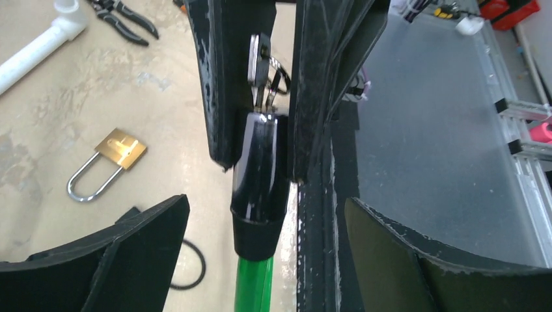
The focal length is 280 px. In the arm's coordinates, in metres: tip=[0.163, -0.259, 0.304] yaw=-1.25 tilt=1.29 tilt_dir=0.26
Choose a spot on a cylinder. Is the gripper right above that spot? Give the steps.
Cylinder: pixel (259, 183)
Where the gripper would land: (265, 204)
Error right in the image ≈ -0.011 m
Error up in the image ≈ -0.009 m, after correcting for the viewing angle (in raw pixels, the point is above the landing spot)
Image right, in the arm's axes = (cos(yaw), sin(yaw)) = (cos(-1.25), sin(-1.25)) = (0.315, -0.949)
Image up, in the arm's axes = (-sin(yaw), cos(yaw)) = (0.949, 0.315)
Move = error right · image right + error up · image up = -0.011 · (0.315, -0.949) + (-0.009) · (0.949, 0.315) = (-0.012, 0.008) m
New position = tip + move = (0.163, -0.259) + (-0.012, 0.008) = (0.151, -0.251) m
Length of the move = √((-0.012)² + 0.008²) = 0.014 m
Lined up (within 0.02 m)? 0.014 < 0.02, so yes
